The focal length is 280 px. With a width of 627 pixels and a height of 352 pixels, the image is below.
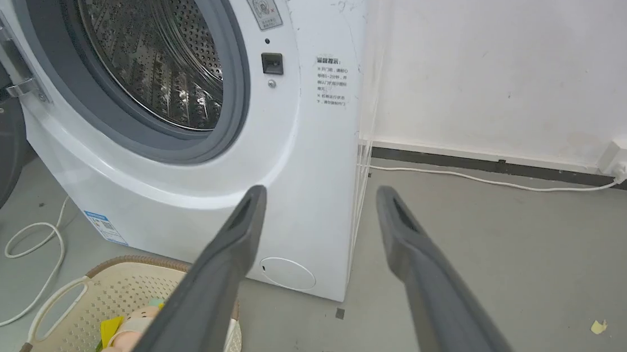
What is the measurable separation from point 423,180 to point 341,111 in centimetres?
64.8

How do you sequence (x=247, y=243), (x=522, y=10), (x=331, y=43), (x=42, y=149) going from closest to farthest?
1. (x=247, y=243)
2. (x=331, y=43)
3. (x=42, y=149)
4. (x=522, y=10)

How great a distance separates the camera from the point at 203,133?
47.5 centimetres

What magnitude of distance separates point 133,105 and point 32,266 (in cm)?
56.3

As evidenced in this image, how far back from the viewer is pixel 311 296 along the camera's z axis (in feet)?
1.931

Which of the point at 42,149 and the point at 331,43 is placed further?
the point at 42,149

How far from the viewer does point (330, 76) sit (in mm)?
264

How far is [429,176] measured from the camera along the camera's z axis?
857mm

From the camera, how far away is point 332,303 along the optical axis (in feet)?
1.886

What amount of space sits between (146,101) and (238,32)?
0.333 metres

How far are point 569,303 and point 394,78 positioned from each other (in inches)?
25.95

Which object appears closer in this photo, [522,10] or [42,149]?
[42,149]

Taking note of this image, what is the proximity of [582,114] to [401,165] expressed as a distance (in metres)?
0.482

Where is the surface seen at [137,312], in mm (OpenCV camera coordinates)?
(-333, 258, 507)

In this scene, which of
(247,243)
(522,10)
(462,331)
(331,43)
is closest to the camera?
(462,331)

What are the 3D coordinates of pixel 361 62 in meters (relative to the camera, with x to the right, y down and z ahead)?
(0.044, -0.104, 0.249)

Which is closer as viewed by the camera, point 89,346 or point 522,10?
point 89,346

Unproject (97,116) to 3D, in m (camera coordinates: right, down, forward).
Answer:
(-0.343, -0.095, 0.427)

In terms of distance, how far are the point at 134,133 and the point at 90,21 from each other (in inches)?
7.33

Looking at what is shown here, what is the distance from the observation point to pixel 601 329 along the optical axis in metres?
0.501

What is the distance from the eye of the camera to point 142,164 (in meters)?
0.471

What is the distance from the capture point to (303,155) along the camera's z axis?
332mm

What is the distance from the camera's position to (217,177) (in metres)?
0.434
